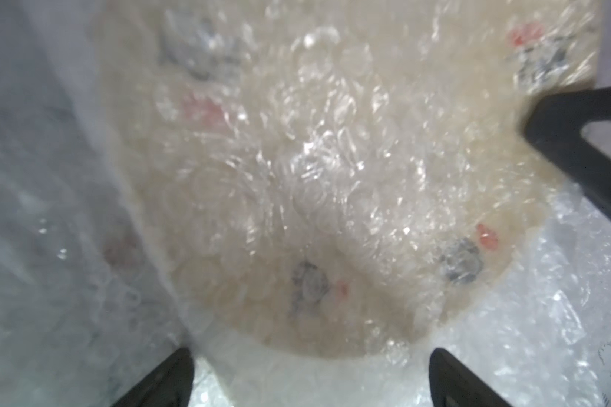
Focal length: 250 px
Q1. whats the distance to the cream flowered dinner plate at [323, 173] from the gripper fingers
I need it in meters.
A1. I estimate 0.067 m.

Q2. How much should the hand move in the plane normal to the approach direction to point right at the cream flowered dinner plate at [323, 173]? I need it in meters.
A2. Move 0.002 m to the right and 0.061 m up.

